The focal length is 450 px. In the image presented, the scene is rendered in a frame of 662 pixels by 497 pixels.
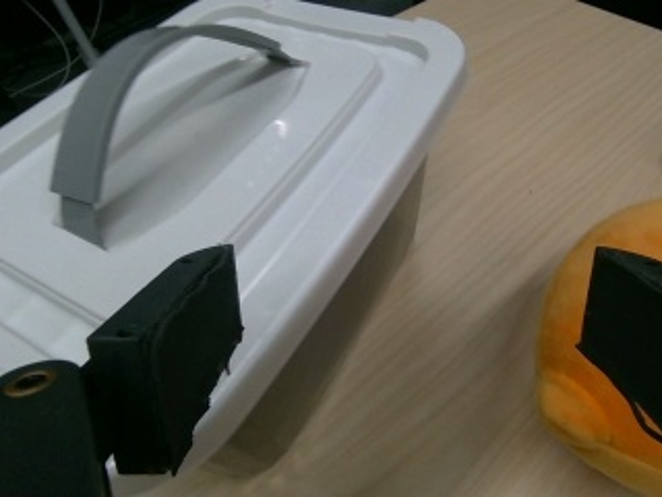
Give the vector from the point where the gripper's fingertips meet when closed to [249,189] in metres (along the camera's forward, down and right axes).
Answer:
(0.054, -0.029, -0.049)

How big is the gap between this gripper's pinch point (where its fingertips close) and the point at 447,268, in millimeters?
188

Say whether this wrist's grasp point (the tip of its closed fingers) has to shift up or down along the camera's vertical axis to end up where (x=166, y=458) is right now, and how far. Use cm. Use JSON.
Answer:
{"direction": "down", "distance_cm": 2.4}

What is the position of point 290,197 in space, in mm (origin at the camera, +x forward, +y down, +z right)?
(163, -18, -14)

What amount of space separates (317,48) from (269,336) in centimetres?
15.7

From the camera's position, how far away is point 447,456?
22.4 cm

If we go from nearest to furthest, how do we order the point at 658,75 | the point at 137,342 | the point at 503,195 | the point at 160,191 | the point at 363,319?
the point at 137,342, the point at 160,191, the point at 363,319, the point at 503,195, the point at 658,75

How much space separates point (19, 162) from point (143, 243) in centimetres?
9.0

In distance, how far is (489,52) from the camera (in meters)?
0.439

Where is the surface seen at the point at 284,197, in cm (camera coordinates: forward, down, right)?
(16.3, -1.8, -1.6)

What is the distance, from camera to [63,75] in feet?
5.681

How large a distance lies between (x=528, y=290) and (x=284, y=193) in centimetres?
18.5

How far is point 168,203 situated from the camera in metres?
0.168

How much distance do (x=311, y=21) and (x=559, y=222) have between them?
0.208 metres

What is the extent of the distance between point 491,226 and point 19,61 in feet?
6.831

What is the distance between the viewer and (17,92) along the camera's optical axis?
1693 millimetres

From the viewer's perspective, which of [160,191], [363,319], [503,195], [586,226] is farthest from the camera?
[503,195]

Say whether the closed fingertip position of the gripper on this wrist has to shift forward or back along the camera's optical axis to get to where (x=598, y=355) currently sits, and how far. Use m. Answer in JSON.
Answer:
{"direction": "back", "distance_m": 0.025}

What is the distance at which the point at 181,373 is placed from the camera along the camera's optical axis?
7.4cm

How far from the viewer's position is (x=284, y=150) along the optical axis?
0.177 metres

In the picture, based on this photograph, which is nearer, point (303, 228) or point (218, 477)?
point (303, 228)

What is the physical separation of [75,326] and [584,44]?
1.626ft

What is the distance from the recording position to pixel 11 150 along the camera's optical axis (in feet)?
0.669

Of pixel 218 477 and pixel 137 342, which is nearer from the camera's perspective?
pixel 137 342

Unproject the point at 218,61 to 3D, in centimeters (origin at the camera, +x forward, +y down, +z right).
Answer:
(22.4, -9.1, -5.4)

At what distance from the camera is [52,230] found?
6.61 inches

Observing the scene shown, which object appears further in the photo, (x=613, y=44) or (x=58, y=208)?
(x=613, y=44)
